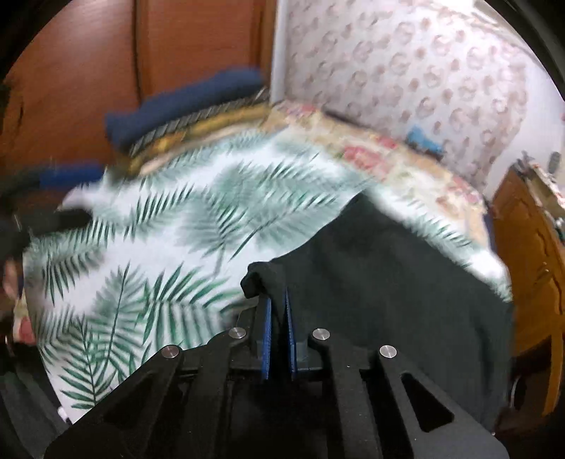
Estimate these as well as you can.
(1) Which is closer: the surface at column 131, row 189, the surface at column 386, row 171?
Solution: the surface at column 131, row 189
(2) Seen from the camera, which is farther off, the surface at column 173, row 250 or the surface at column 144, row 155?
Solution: the surface at column 144, row 155
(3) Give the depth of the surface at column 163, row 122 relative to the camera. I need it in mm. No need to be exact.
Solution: 255 mm
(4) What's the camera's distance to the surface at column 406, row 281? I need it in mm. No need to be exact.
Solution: 166 mm
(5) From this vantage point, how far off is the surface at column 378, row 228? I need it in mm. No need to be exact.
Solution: 208 mm
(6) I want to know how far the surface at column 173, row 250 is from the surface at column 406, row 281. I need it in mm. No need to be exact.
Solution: 219 mm
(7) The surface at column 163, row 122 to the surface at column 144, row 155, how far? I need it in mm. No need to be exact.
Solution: 56 mm
